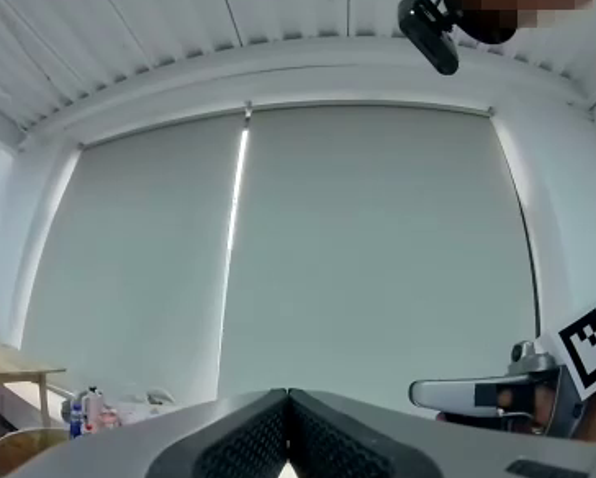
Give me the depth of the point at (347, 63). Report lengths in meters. 1.418
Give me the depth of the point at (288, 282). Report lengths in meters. 1.218
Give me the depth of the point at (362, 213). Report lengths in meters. 1.299
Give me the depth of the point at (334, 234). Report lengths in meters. 1.275
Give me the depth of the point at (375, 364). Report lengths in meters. 1.037
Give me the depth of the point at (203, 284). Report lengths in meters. 1.269
